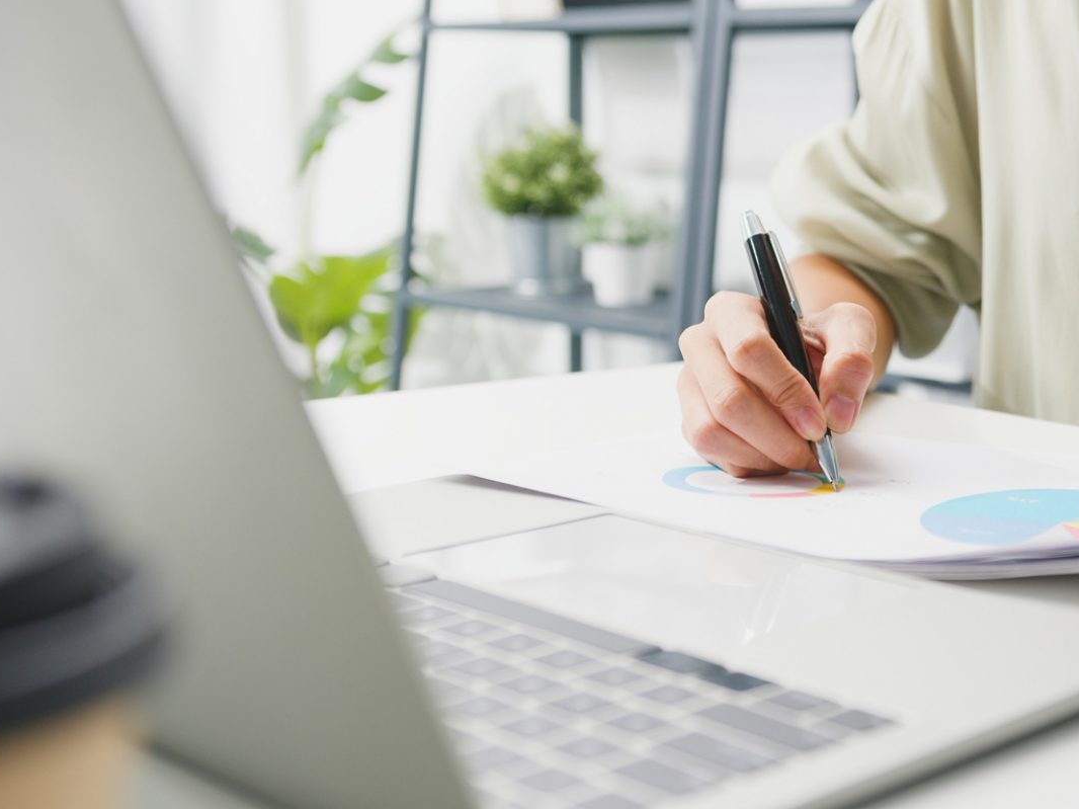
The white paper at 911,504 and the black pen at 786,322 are 133 mm apart.
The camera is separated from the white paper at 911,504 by 703 mm.
